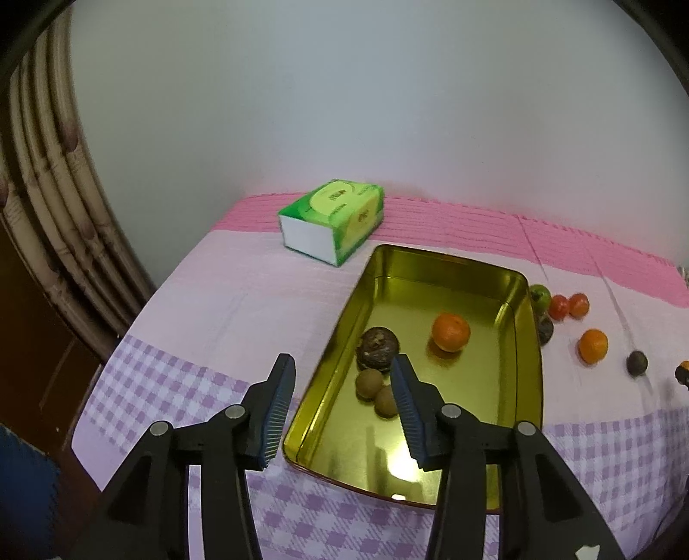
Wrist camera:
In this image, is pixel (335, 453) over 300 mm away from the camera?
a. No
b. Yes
a
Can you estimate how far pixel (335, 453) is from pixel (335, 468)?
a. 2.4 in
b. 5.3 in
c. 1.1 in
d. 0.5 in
d
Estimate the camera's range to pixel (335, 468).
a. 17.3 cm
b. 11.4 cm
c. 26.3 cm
a
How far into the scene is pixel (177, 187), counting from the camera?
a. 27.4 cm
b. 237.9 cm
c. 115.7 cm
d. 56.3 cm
d
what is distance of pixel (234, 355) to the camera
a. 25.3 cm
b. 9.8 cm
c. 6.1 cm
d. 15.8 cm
a
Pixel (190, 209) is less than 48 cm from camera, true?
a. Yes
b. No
b
